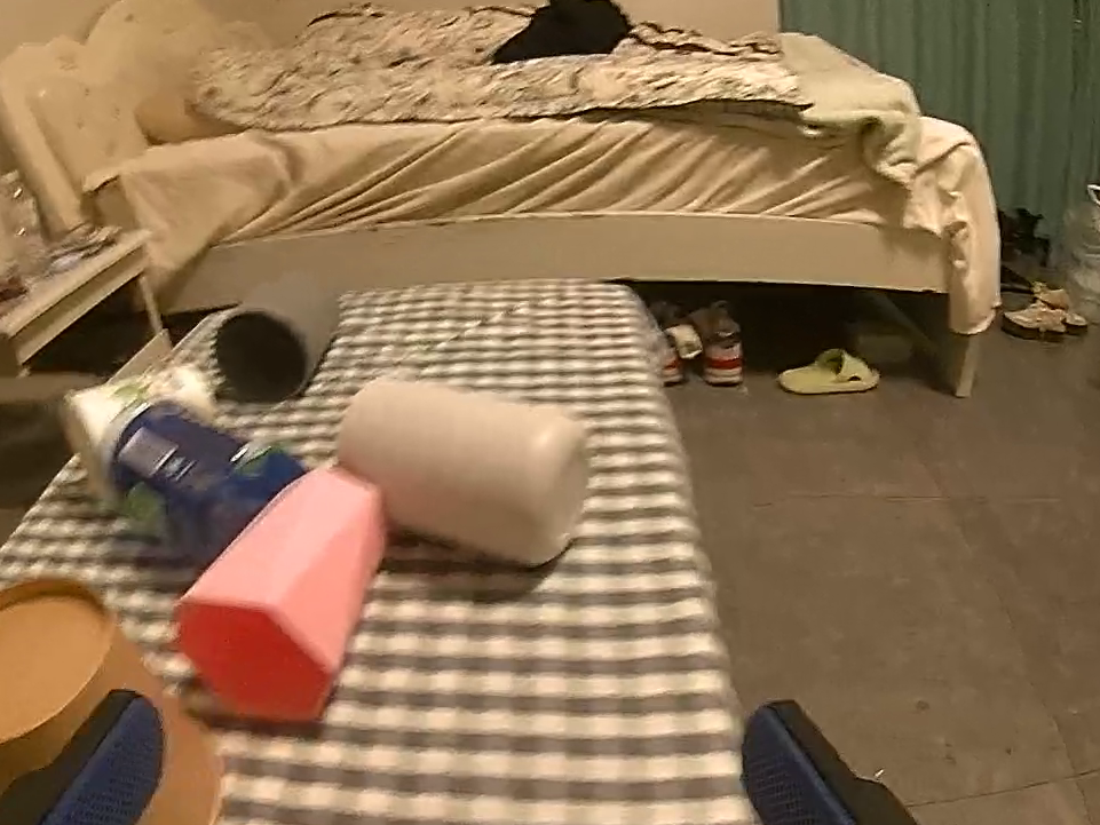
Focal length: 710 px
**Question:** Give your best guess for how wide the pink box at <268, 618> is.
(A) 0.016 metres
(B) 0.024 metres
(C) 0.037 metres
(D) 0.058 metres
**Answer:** (D) 0.058 metres

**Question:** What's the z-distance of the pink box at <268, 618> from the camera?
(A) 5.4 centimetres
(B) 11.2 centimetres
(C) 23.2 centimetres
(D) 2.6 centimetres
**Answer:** (C) 23.2 centimetres

